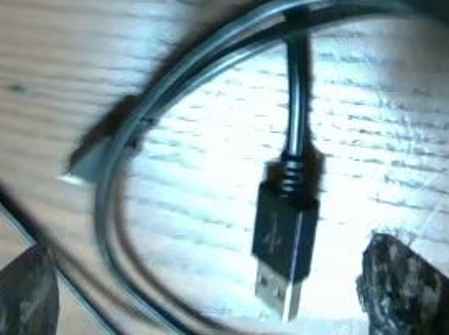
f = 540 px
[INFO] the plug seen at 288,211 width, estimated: 0.6 inches
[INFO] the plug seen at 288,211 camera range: 5.0 inches
